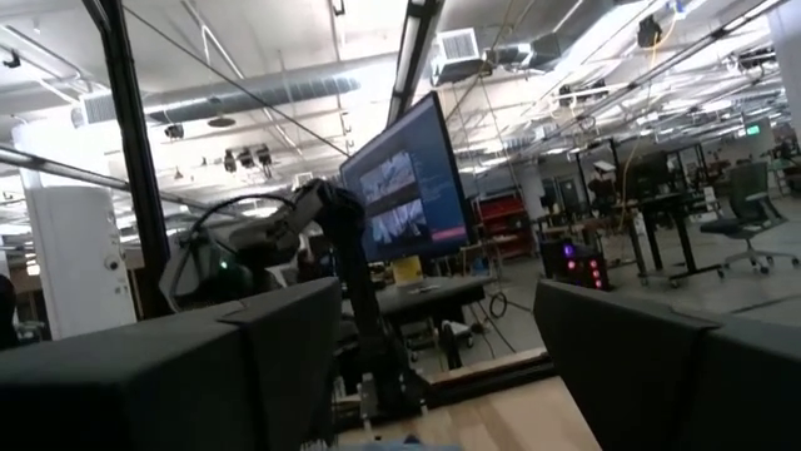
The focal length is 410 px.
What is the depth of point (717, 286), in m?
4.08
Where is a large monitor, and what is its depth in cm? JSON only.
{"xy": [407, 176], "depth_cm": 128.4}
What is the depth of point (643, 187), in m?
4.69
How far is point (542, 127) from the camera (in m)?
5.47
